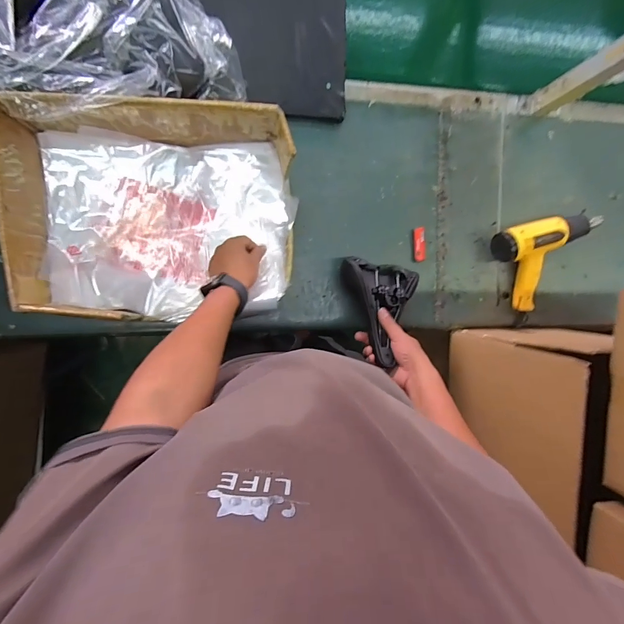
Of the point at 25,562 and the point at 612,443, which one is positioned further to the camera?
the point at 612,443

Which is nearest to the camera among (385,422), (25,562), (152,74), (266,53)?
(25,562)

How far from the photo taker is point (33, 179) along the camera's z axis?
573 mm

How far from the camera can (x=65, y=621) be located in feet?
0.496

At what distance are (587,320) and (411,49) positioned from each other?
3.169ft

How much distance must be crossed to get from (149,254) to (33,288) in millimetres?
187

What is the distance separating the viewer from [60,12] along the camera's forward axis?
0.497 meters

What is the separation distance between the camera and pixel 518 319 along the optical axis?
882 millimetres

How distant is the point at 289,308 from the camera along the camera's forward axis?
784mm

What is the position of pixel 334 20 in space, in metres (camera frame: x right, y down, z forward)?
(0.047, -0.593, 0.745)

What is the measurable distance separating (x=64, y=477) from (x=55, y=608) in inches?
5.03

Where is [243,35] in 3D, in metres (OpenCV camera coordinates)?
(-0.129, -0.524, 0.693)

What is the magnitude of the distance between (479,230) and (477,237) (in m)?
0.016

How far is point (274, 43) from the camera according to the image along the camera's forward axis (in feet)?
2.333

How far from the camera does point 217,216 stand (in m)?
0.683

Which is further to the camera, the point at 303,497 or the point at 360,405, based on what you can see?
the point at 360,405

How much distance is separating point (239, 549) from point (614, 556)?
60.3 centimetres

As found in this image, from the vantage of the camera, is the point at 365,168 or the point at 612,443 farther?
the point at 365,168

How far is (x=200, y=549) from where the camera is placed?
18.2 centimetres

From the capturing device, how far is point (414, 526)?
8.54 inches

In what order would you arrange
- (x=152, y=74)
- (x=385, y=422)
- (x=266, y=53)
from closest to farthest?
(x=385, y=422) → (x=152, y=74) → (x=266, y=53)

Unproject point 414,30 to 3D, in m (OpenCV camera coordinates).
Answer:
(0.317, -0.875, 1.137)

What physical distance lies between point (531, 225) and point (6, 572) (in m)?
0.943
